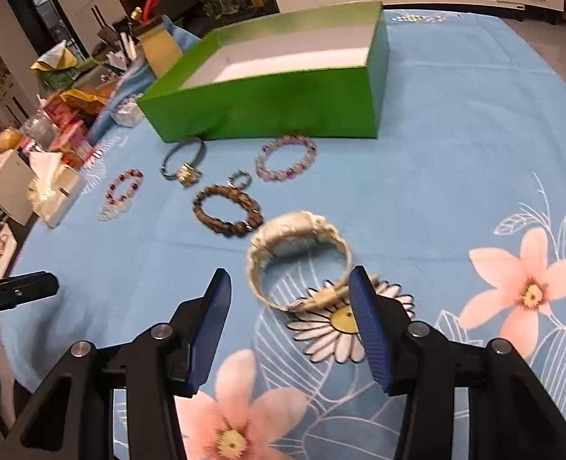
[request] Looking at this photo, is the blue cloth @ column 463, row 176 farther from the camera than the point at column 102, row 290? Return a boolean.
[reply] false
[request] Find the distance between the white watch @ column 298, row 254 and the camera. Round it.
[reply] approx. 20 centimeters
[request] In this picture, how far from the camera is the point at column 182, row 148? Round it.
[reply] approx. 33 centimeters
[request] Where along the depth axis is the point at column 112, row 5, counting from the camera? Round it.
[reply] approx. 173 centimeters
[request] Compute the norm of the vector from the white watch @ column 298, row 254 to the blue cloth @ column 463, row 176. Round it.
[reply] approx. 14 centimeters
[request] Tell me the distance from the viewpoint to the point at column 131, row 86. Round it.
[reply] approx. 46 centimeters
